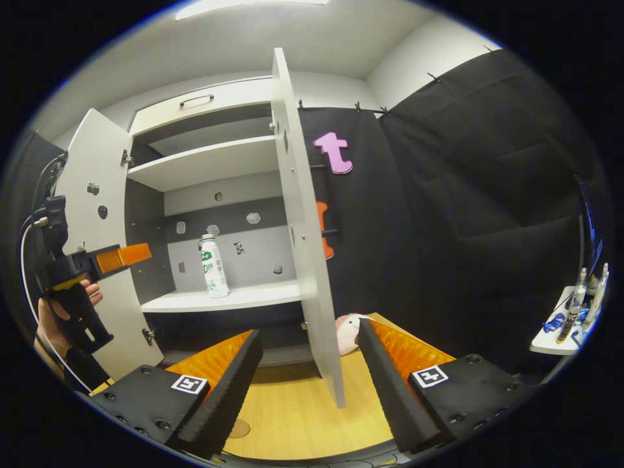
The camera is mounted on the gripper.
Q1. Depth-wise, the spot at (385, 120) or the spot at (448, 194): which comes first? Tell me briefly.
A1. It looks like the spot at (448, 194) is nearer.

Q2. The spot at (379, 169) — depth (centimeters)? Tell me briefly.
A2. It's about 106.3 cm away.

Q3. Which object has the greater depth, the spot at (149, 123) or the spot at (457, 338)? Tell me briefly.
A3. The spot at (457, 338) is farther.

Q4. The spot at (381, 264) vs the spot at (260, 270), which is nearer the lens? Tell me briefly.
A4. Should be the spot at (260, 270).

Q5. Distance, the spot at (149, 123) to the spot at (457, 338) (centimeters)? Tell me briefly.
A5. About 170.4 cm, straight-line.

